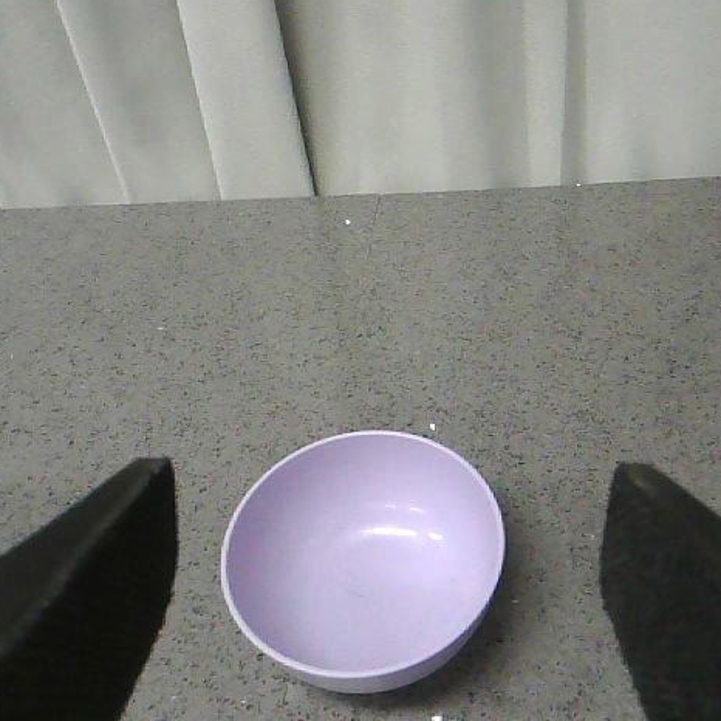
Quick one: lateral offset from the jaws to the round lavender plastic bowl?

Left: 1.5 cm.

How far ahead of the fingertips is the round lavender plastic bowl, measured along the gripper's pointing direction?

24.0 cm.

in gripper-cam coordinates, is the round lavender plastic bowl an up move or a down move?

Down.

